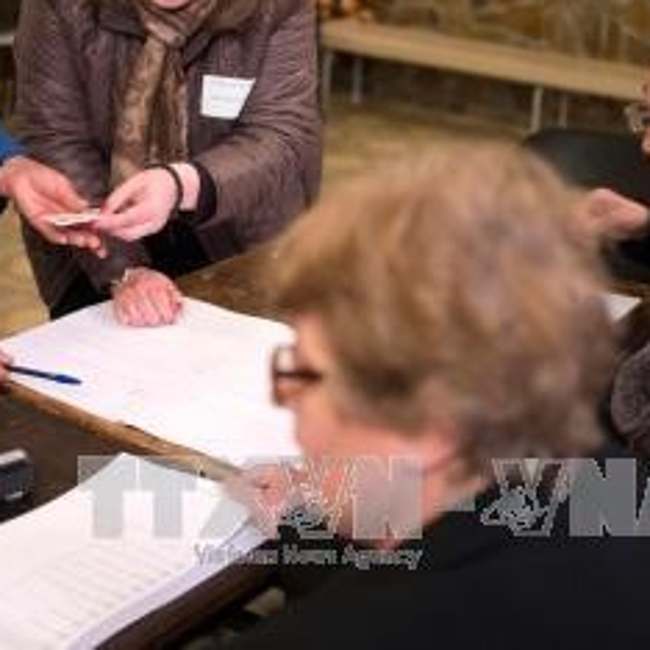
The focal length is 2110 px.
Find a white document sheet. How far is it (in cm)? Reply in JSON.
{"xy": [170, 376], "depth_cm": 273.4}
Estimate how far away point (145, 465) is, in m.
2.506
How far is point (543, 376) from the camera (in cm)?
184.5
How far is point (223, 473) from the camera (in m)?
2.486
